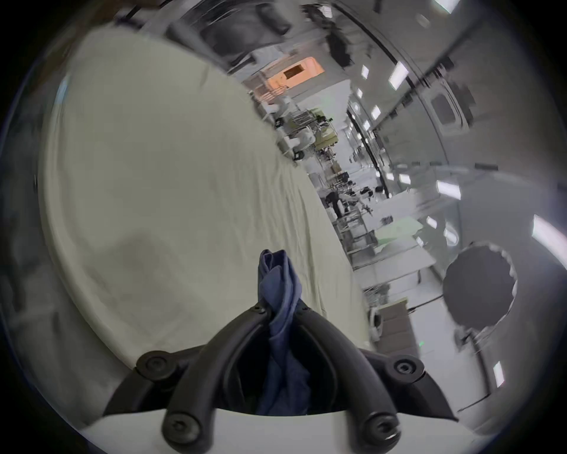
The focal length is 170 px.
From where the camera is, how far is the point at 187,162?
247 millimetres

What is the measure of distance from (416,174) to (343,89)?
4.717m

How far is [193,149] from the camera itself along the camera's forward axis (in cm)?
26.6

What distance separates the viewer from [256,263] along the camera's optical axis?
30.7 cm

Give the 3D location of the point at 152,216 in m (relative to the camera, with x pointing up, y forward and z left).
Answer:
(0.014, 0.168, 0.164)

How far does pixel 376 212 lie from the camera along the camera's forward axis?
564.7 cm

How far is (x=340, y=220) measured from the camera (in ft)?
14.752

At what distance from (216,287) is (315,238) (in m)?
0.520

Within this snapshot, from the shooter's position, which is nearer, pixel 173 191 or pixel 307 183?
pixel 173 191

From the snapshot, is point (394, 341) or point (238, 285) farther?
point (394, 341)

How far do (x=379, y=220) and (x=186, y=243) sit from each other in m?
6.600

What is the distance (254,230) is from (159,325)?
0.247 metres

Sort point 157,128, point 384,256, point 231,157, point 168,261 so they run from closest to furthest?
1. point 168,261
2. point 157,128
3. point 231,157
4. point 384,256

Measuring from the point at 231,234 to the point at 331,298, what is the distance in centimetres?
46.8

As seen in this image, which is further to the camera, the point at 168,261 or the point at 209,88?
the point at 209,88

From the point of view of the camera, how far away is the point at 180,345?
13.5cm

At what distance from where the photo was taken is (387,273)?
284.6 centimetres

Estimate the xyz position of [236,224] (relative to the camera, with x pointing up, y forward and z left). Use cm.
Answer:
(0.6, 30.3, 8.7)

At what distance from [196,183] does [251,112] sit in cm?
59.7

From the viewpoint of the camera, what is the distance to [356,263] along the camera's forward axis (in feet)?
12.961

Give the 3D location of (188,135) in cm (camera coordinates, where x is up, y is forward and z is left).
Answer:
(18.2, 26.5, 18.8)

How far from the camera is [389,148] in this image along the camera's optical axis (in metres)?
6.121

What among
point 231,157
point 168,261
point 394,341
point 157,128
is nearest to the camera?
point 168,261
